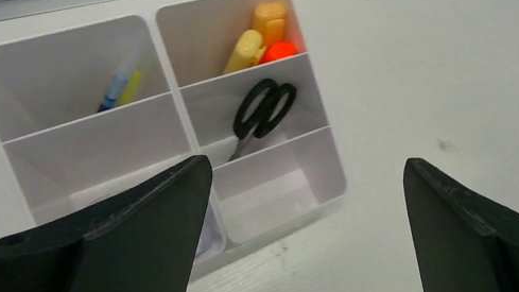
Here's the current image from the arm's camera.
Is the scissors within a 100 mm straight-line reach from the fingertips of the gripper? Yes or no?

No

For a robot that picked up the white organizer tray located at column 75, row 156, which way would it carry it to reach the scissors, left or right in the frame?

Right

